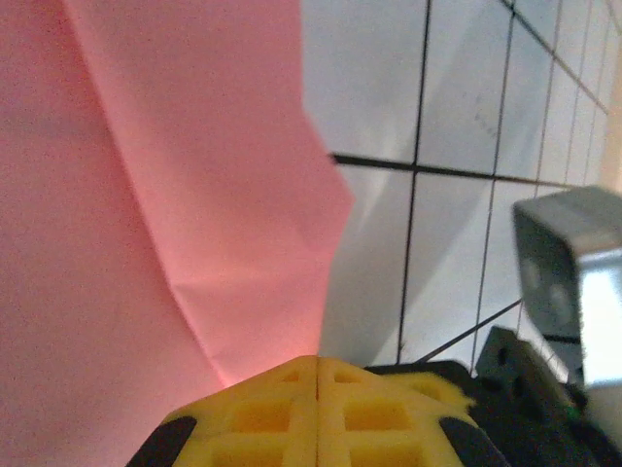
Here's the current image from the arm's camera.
For this image, is the spot at 442,60 less than 0.3m away from the camera? (yes/no)
Answer: yes
The spot at 115,206 nearer to the lens than the spot at 448,56? (yes/no)
Answer: yes
If I'm looking through this camera, how far away is the spot at 389,130? Give it in m.
Answer: 0.155
Tell me the distance from the viewpoint to the creased paper at 175,195. Give it in m.
Answer: 0.093
